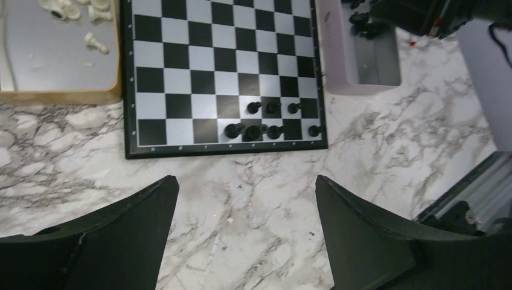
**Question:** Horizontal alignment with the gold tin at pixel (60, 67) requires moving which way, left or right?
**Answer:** Left

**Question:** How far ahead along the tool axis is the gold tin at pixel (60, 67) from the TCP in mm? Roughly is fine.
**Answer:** 177 mm

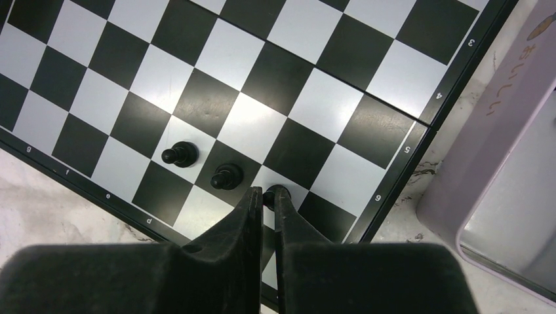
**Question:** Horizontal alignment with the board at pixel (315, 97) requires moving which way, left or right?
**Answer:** Right

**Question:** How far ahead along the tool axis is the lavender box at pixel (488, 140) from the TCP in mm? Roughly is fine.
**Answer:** 12 mm

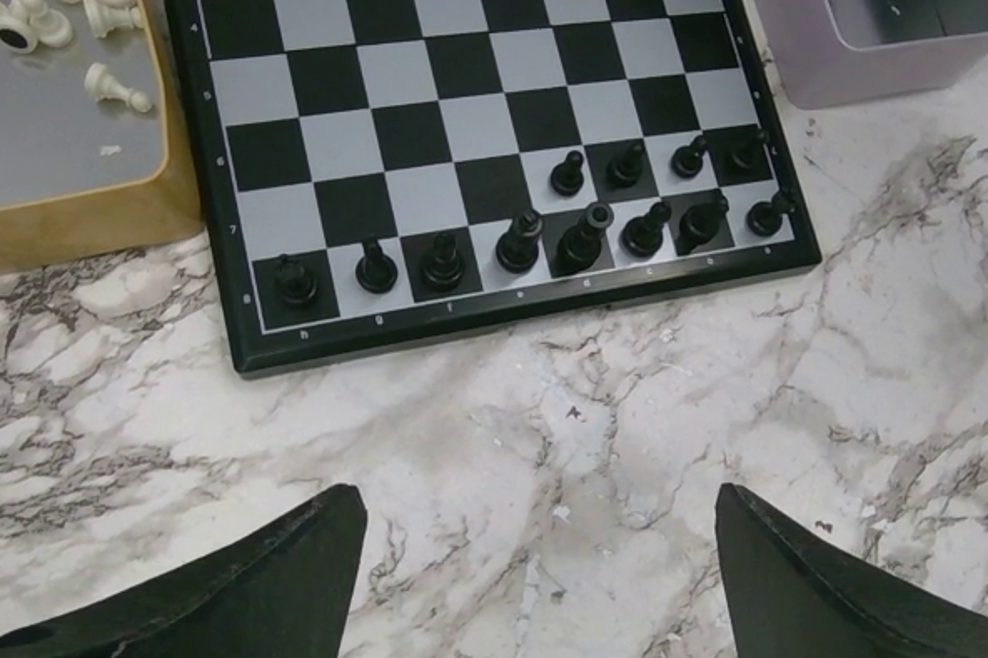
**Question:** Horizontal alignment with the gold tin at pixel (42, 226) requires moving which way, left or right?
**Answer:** Left

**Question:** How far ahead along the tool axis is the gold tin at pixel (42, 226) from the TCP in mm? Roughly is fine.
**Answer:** 152 mm

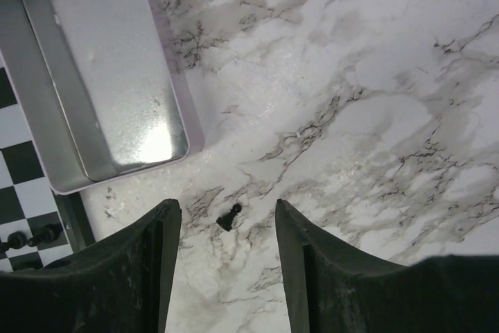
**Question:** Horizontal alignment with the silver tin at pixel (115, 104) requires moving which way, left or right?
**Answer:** Left

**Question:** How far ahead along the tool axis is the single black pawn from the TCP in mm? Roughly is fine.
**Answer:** 58 mm

